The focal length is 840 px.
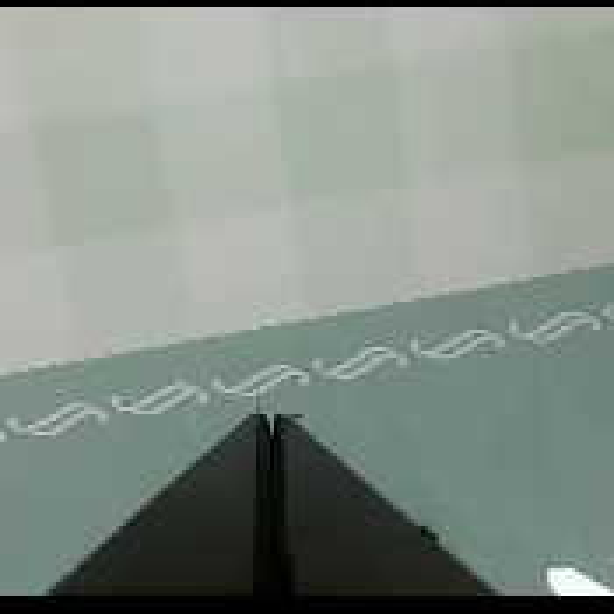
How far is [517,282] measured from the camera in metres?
0.29

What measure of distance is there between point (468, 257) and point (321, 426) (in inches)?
3.01

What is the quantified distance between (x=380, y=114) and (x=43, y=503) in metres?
0.17

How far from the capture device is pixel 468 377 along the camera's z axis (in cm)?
29.5

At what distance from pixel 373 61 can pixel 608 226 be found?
0.10 meters

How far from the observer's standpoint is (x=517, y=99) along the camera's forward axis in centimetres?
27.7

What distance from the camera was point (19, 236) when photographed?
0.27m

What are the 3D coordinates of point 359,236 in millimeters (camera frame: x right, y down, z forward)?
(17, -23, 280)

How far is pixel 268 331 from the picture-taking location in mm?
283

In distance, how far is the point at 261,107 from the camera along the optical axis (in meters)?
0.27

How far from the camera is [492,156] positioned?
0.28 meters

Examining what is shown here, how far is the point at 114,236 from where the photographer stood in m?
0.27

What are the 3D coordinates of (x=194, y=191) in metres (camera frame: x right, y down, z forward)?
(-0.036, -0.037, 0.271)

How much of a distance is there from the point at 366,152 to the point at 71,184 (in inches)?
3.74

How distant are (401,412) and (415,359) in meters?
0.02

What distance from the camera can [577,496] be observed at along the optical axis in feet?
1.01

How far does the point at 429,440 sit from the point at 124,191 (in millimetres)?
135

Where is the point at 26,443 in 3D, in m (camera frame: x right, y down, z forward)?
(-0.095, 0.046, 0.282)
